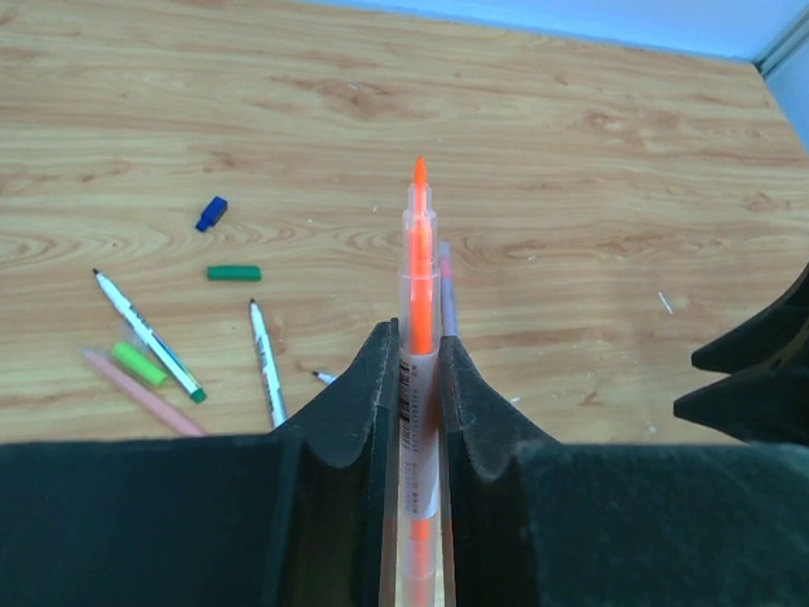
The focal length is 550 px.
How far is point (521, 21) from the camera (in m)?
0.76
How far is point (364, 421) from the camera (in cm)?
8.6
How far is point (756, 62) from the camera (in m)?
0.92
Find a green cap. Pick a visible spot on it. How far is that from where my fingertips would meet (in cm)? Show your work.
Where the fingertips would meet: pixel (420, 342), depth ~ 14.9 cm
Green cap: pixel (124, 352), depth ~ 39.4 cm
Ahead = object depth - fingertip depth = 39.4 - 14.9 = 24.5 cm
Right of the fingertips ~ -21.4 cm
Down from the fingertips ~ 3.8 cm
Total distance = sqrt(ahead**2 + right**2 + down**2) = sqrt(24.5**2 + (-21.4)**2 + 3.8**2) = 32.8 cm
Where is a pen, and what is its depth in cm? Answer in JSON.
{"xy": [122, 304], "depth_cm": 41.3}
